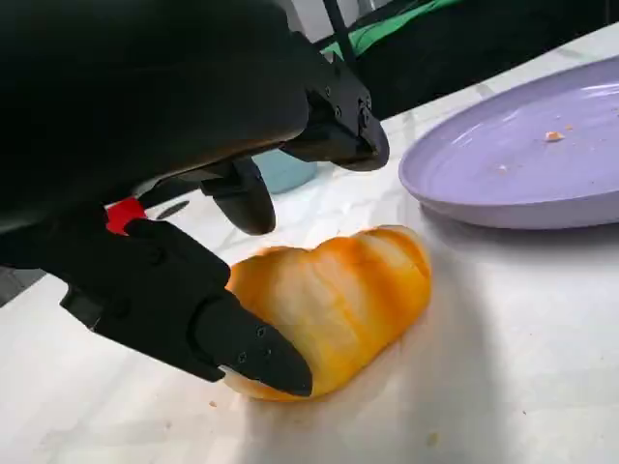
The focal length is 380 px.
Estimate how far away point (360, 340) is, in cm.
13.9
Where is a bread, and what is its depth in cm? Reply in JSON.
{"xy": [334, 304], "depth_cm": 13.8}
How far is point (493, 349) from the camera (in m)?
0.133
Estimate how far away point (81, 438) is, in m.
0.193
